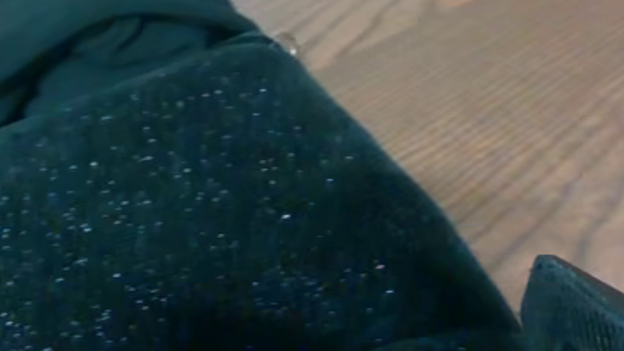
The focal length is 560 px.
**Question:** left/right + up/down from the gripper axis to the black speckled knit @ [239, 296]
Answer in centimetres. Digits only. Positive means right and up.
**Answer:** (-0.3, -7.1)

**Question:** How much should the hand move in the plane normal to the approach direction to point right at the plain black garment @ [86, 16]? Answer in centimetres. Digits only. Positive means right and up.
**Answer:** (-9.7, -2.4)

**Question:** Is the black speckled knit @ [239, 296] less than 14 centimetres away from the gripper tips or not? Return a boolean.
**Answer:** True

